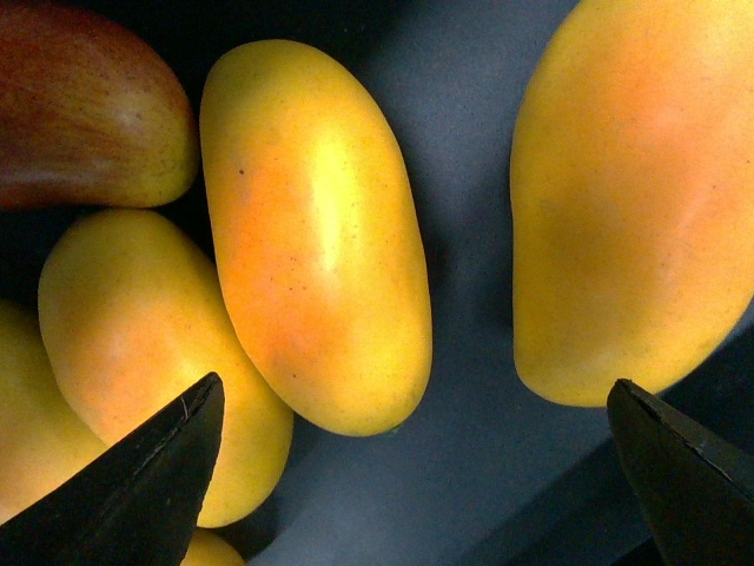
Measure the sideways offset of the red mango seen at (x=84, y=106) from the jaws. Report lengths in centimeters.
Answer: left by 8.9 cm
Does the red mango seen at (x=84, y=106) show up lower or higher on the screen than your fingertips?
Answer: higher
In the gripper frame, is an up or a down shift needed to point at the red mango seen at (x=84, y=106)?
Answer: up
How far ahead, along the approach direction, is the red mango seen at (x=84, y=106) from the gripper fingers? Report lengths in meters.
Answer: 0.060 m
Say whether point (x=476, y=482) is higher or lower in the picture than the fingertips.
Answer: lower
